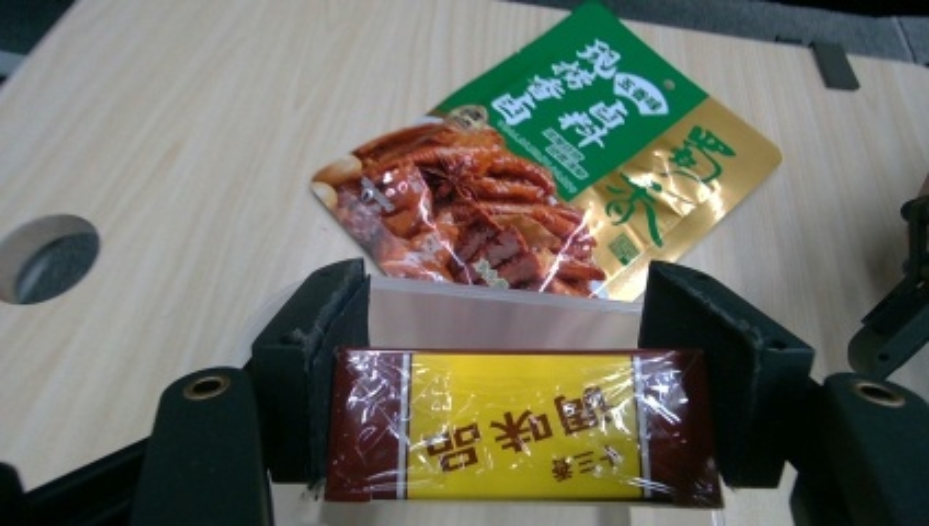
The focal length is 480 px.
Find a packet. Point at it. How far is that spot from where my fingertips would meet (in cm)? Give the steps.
Where the fingertips would meet: pixel (505, 294), depth ≈ 11.4 cm
Packet: pixel (463, 424), depth ≈ 7.3 cm
Forward = object depth - fingertip depth = 7.3 - 11.4 = -4.1 cm
Right of the fingertips ≈ -1.0 cm
Down from the fingertips ≈ 1.7 cm
Distance = √(forward² + right² + down²) = √((-4.1)² + (-1.0)² + 1.7²) = 4.5 cm
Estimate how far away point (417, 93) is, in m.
0.293
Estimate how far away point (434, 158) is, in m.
0.256
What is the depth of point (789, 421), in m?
0.069
